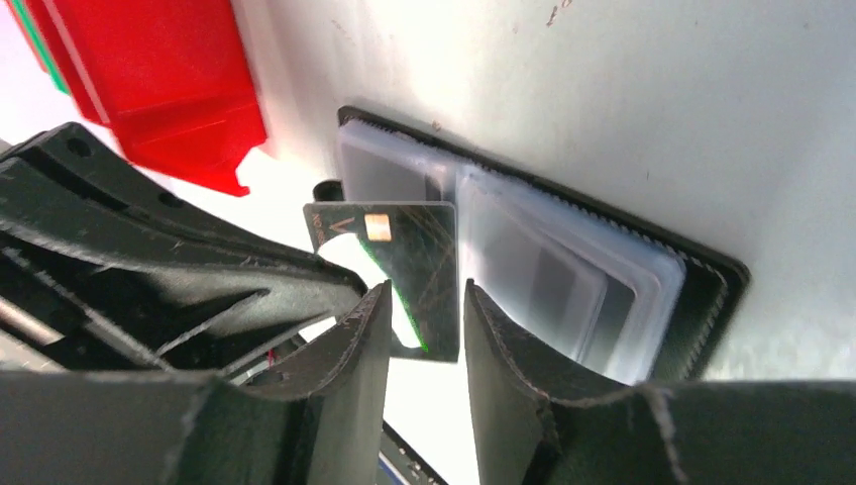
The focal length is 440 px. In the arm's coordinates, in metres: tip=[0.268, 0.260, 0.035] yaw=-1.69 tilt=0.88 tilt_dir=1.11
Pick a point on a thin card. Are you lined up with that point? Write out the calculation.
Thin card: at (402, 232)
Spot straight below the gripper: (459, 273)
Gap right in the image: about -0.024 m
Gap up in the image: about 0.008 m
Image right, in the arm's axes = (cos(yaw), sin(yaw)) = (cos(-1.69), sin(-1.69)) = (-0.119, -0.993)
Image up, in the arm's axes = (-sin(yaw), cos(yaw)) = (0.993, -0.119)
Move = gap right * image right + gap up * image up = -0.024 * (-0.119, -0.993) + 0.008 * (0.993, -0.119) = (0.011, 0.023) m
Goal = tip + move = (0.268, 0.260) + (0.011, 0.023) = (0.279, 0.283) m
Length of the move = sqrt(0.011^2 + 0.023^2) = 0.025 m
Lined up (within 0.02 m)? 0.025 >= 0.02, so no
